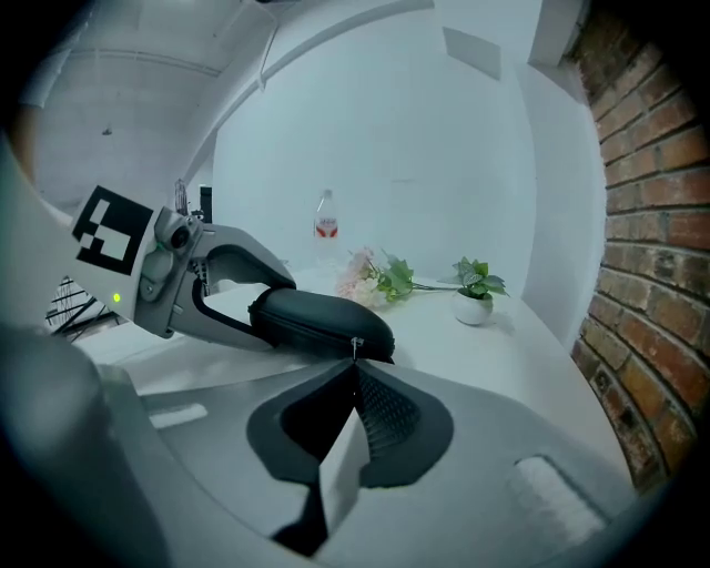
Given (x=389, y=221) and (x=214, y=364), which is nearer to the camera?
(x=214, y=364)

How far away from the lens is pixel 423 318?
9.24 inches

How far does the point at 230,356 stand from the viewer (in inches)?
5.78

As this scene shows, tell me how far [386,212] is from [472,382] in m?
0.558

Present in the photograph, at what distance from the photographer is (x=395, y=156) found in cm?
50.1

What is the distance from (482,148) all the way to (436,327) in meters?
0.568

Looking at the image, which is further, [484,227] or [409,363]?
[484,227]

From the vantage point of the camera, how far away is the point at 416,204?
510 mm

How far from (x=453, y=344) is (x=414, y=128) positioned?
66.1 cm

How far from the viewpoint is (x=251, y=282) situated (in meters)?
0.175

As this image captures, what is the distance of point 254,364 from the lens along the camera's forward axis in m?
0.142

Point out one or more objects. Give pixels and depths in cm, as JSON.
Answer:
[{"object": "plants", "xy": [476, 292], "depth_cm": 18.8}]

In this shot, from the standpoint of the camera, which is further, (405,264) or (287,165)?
(287,165)

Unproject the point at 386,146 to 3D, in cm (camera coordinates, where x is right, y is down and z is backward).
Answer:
(11.1, -47.6, -50.4)

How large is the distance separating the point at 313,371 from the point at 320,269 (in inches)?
14.77

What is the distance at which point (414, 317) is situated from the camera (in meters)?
0.238

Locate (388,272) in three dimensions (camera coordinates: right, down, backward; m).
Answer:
(0.058, -0.011, -0.288)

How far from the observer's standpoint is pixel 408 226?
54.0 centimetres
